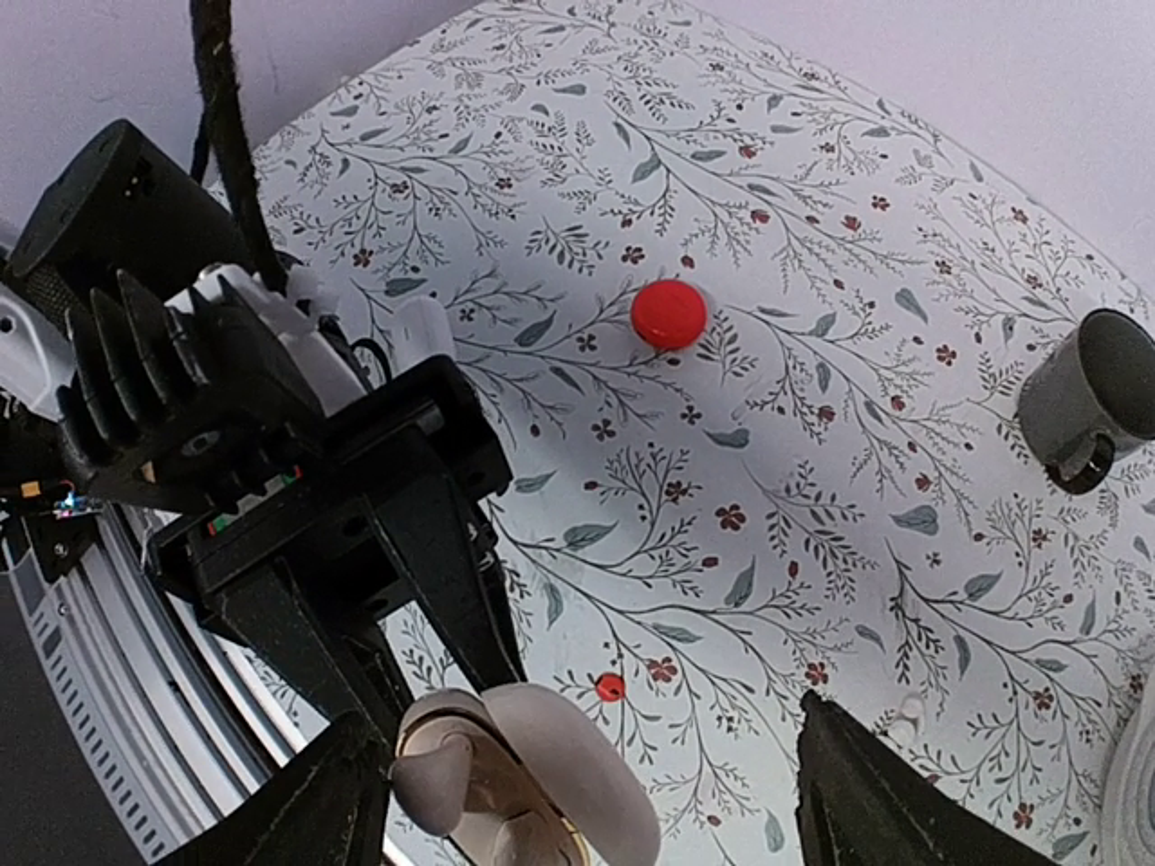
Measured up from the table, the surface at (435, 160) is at 0.0 cm.
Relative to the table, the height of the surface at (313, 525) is 21.9 cm.
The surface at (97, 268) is 25.4 cm above the table.
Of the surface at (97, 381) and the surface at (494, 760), the surface at (97, 381) is higher.
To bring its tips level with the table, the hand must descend 24.1 cm.
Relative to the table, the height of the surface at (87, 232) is 26.3 cm.
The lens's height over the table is 34.7 cm.
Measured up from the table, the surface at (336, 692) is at 21.5 cm.
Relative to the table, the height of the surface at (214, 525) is 22.0 cm.
